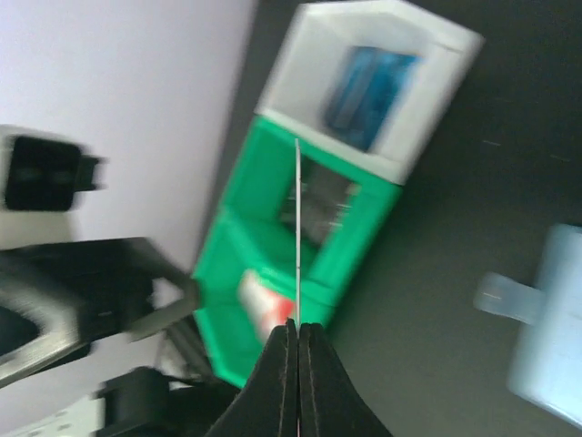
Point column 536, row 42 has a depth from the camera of 24.7 cm.
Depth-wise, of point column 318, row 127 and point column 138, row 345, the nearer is point column 318, row 127.
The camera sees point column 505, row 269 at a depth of 23.4 cm.
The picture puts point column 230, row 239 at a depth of 43.7 cm.
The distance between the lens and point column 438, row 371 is 25.6 cm.
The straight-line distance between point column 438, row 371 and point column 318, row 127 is 28.3 cm.
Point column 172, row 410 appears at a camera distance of 39.9 cm.
